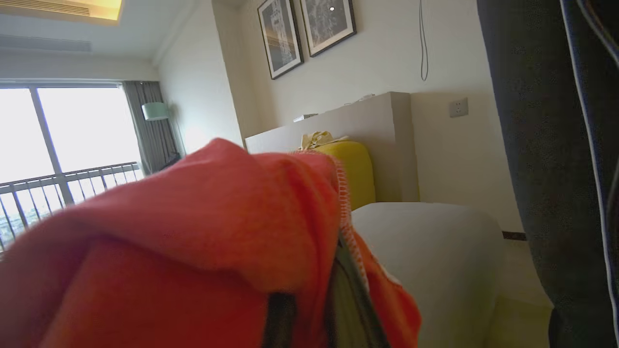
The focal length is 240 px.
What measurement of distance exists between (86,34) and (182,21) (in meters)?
1.093

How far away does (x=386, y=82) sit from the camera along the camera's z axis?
146.3 cm

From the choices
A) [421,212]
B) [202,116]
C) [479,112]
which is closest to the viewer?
[421,212]

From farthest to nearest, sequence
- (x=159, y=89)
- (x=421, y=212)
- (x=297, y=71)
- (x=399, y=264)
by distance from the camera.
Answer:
(x=159, y=89), (x=297, y=71), (x=421, y=212), (x=399, y=264)

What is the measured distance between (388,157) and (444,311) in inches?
35.05

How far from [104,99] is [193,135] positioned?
55.83 inches

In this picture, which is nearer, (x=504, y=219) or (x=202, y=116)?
(x=504, y=219)

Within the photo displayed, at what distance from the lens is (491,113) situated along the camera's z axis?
114.3 centimetres

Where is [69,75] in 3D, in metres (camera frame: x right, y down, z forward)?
(-2.802, -1.143, 2.684)

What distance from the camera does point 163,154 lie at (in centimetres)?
324.0

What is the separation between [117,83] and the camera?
3.064m

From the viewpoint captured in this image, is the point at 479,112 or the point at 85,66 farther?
the point at 85,66

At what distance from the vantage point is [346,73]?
1638 mm

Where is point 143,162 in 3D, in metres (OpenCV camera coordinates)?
(-2.180, -0.131, 3.133)

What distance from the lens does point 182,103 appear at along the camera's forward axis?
290.2 cm

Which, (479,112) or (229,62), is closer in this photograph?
(479,112)

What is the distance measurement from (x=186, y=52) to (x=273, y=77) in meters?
1.252

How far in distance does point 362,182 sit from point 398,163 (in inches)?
7.99

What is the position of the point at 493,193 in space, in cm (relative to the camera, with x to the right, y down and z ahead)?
(93.5, 10.6, 119.0)

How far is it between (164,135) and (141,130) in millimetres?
267

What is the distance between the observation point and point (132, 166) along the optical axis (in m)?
3.157

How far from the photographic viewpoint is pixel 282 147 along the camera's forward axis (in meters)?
1.744

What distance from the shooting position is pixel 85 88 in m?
2.931
